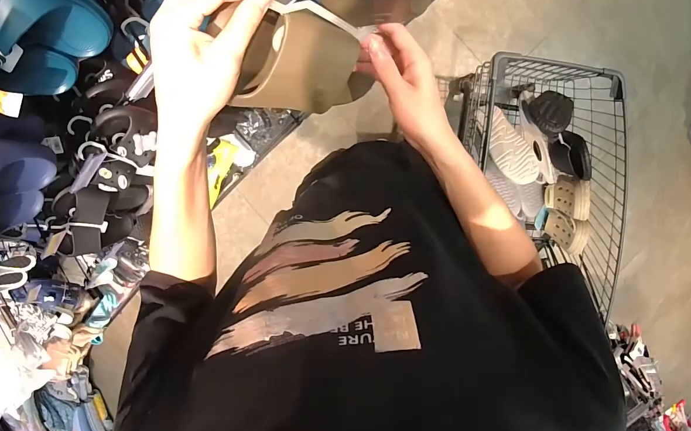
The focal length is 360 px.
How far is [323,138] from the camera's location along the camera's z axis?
1.543 meters

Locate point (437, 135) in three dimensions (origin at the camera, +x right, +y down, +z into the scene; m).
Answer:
(0.094, -0.079, 0.349)

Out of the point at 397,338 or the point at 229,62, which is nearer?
the point at 229,62

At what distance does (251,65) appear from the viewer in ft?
1.023

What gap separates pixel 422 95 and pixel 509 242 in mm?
195

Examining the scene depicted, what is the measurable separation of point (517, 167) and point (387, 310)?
2.367 feet

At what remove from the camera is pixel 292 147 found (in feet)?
5.116

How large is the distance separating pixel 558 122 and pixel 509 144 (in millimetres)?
158

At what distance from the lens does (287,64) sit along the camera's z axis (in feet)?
0.956

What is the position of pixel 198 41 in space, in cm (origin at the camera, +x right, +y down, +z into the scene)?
(-10.1, -11.7, 21.0)

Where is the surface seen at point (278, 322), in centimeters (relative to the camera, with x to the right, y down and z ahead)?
(-5.2, 8.5, 27.1)

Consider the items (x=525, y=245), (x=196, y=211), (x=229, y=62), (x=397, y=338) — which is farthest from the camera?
(x=525, y=245)

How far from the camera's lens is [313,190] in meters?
0.464

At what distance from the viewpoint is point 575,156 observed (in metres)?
0.746

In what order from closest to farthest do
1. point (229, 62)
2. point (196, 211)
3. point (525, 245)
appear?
point (229, 62)
point (196, 211)
point (525, 245)

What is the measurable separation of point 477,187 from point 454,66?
1.192 meters

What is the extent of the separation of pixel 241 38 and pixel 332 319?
8.67 inches

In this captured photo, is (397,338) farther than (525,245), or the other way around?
(525,245)

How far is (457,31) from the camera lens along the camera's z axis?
130.1cm

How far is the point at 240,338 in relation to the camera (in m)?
0.267

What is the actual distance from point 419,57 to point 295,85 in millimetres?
130

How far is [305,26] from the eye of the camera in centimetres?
28.0

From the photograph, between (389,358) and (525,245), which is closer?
(389,358)
